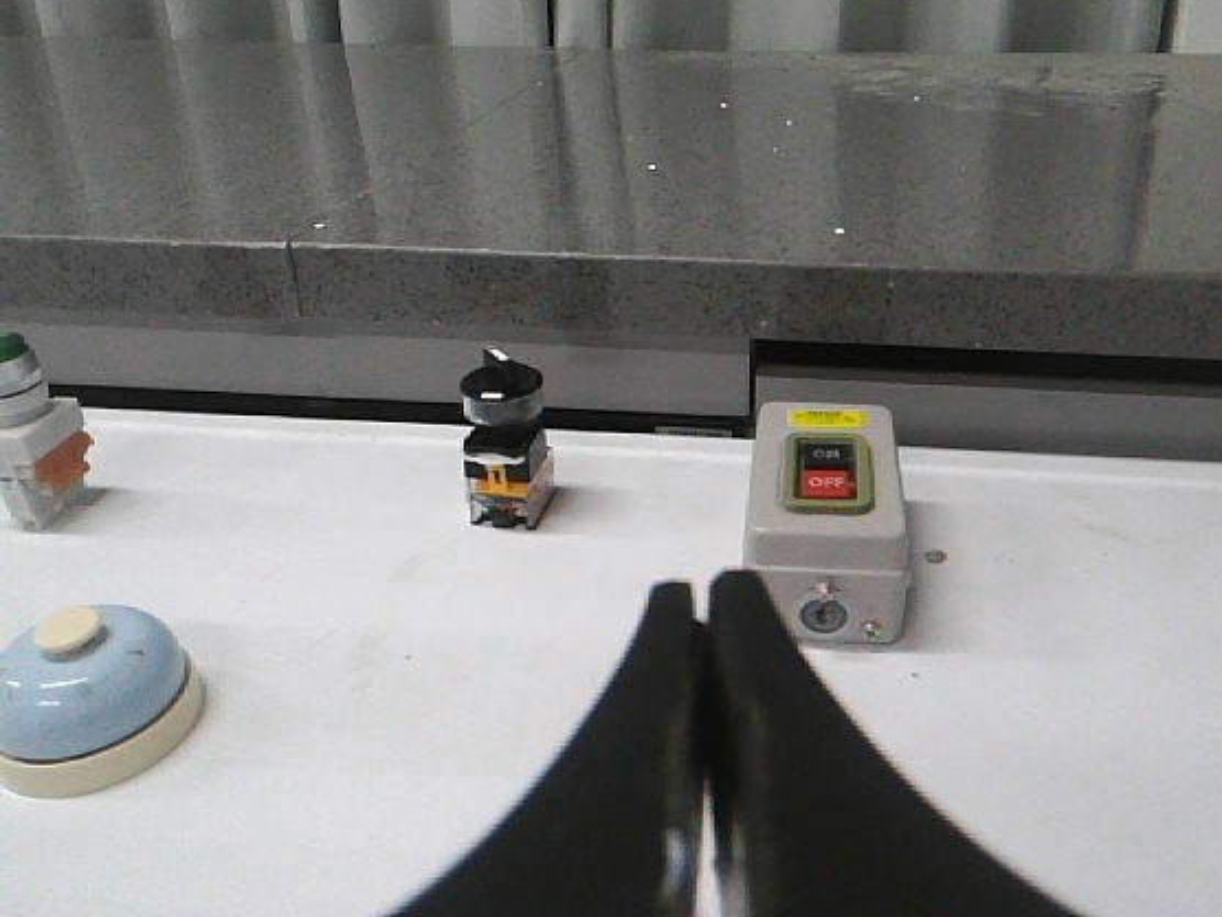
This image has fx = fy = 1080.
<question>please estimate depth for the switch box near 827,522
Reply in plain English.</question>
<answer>Along the camera's viewing axis, the switch box near 827,522 is 383 millimetres out.</answer>
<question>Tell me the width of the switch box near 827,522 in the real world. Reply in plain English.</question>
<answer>For the switch box near 827,522, the width is 55 millimetres.</answer>
